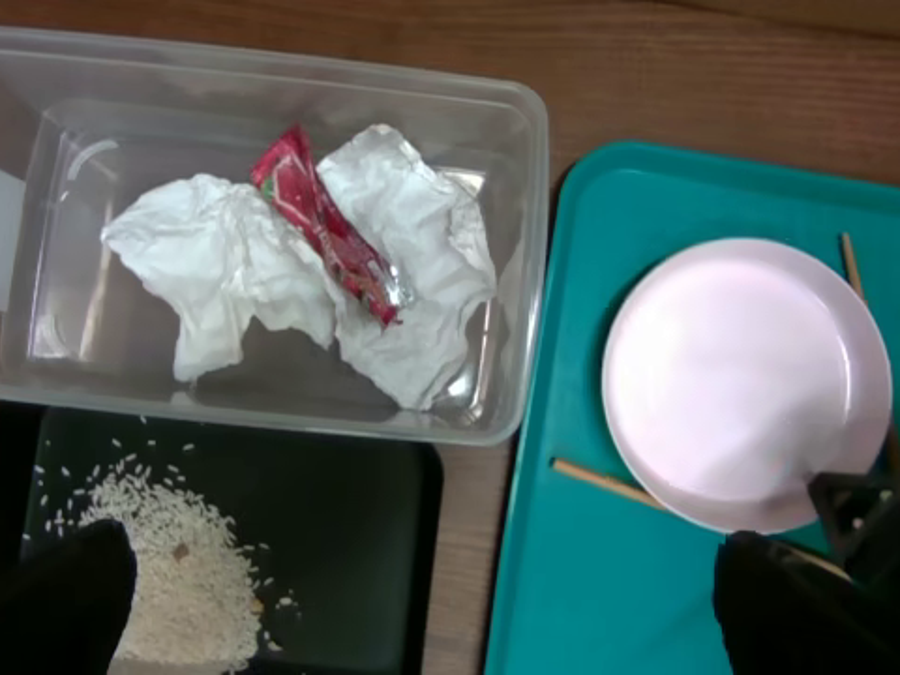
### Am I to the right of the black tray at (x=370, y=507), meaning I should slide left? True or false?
True

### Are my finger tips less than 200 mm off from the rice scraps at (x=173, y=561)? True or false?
False

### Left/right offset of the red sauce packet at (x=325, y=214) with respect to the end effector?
My estimate is 6.1 cm left.

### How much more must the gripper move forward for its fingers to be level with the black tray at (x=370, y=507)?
Close to 23.4 cm.

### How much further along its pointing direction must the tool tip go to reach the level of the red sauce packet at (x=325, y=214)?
Roughly 28.8 cm.

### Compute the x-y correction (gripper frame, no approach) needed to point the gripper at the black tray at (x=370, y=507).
You'd move 3.7 cm left and 19.7 cm down.

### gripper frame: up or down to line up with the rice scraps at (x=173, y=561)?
Go down.

